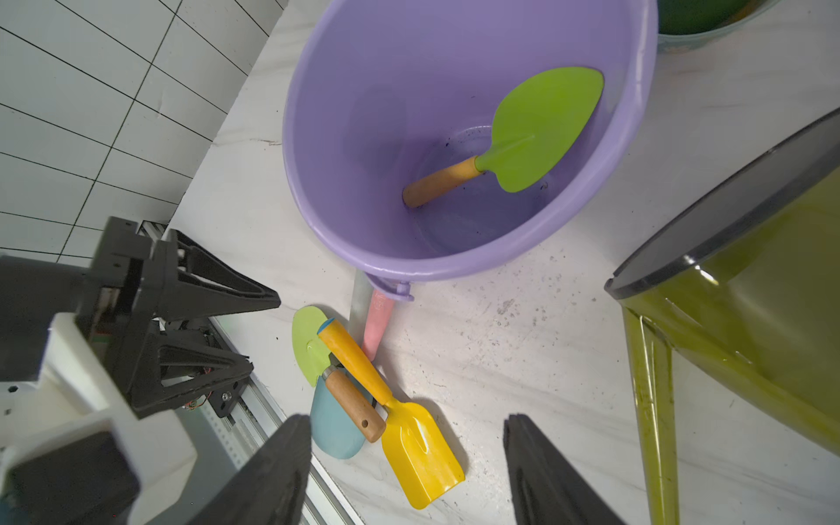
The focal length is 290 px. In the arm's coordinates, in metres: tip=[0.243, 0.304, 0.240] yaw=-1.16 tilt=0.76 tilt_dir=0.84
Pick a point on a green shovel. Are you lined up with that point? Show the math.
Green shovel: at (540, 127)
Spot straight below the gripper: (490, 364)
Offset right in the picture ≈ 0.057 m
Offset up in the picture ≈ 0.165 m
Picture right, in the arm's axes = (cos(yaw), sin(yaw)) = (cos(-1.16), sin(-1.16)) = (0.399, -0.917)
Picture up, in the arm's axes = (-sin(yaw), cos(yaw)) = (0.917, 0.399)
Move = offset right * picture right + offset up * picture up = 0.057 * (0.399, -0.917) + 0.165 * (0.917, 0.399) = (0.174, 0.014) m
Goal = tip + move = (0.243, 0.304) + (0.174, 0.014) = (0.417, 0.318) m
Distance to move = sqrt(0.174^2 + 0.014^2) = 0.175 m
Lined up (within 0.02 m)? 0.175 >= 0.02, so no
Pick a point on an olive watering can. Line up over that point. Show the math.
Olive watering can: at (750, 317)
Spot straight below the gripper: (490, 364)
Offset right in the picture ≈ 0.154 m
Offset up in the picture ≈ 0.039 m
Picture right, in the arm's axes = (cos(yaw), sin(yaw)) = (cos(-1.16), sin(-1.16)) = (0.399, -0.917)
Picture up, in the arm's axes = (-sin(yaw), cos(yaw)) = (0.917, 0.399)
Move = offset right * picture right + offset up * picture up = 0.154 * (0.399, -0.917) + 0.039 * (0.917, 0.399) = (0.097, -0.126) m
Goal = tip + move = (0.243, 0.304) + (0.097, -0.126) = (0.340, 0.178) m
Distance to move = sqrt(0.097^2 + (-0.126)^2) = 0.159 m
Lined up before moving (within 0.02 m)? 0.159 >= 0.02, so no
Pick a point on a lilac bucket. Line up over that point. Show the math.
Lilac bucket: at (309, 190)
Spot straight below the gripper: (490, 364)
Offset right in the picture ≈ -0.091 m
Offset up in the picture ≈ 0.115 m
Picture right, in the arm's axes = (cos(yaw), sin(yaw)) = (cos(-1.16), sin(-1.16)) = (0.399, -0.917)
Picture up, in the arm's axes = (-sin(yaw), cos(yaw)) = (0.917, 0.399)
Move = offset right * picture right + offset up * picture up = -0.091 * (0.399, -0.917) + 0.115 * (0.917, 0.399) = (0.069, 0.129) m
Goal = tip + move = (0.243, 0.304) + (0.069, 0.129) = (0.312, 0.433) m
Distance to move = sqrt(0.069^2 + 0.129^2) = 0.146 m
Lined up before moving (within 0.02 m)? 0.146 >= 0.02, so no
